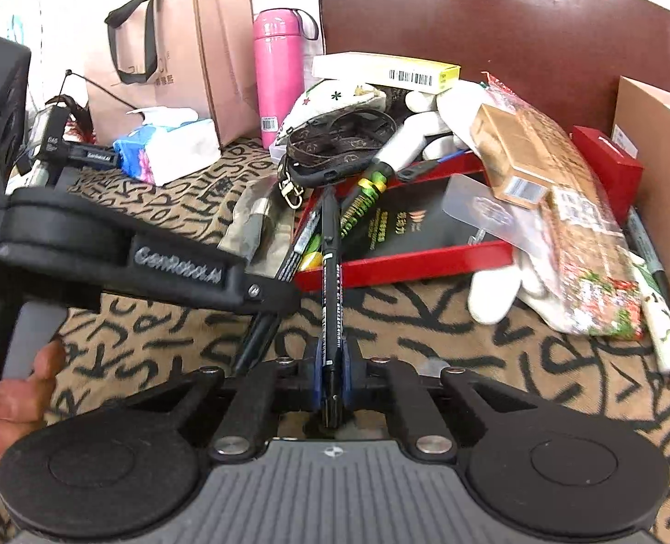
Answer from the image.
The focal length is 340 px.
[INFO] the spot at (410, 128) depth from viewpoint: 0.246 metres.
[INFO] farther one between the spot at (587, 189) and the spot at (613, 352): The spot at (587, 189).
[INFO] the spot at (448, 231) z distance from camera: 0.200 metres.
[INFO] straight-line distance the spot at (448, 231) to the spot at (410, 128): 0.098 metres.
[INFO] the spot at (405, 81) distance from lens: 0.241 metres.
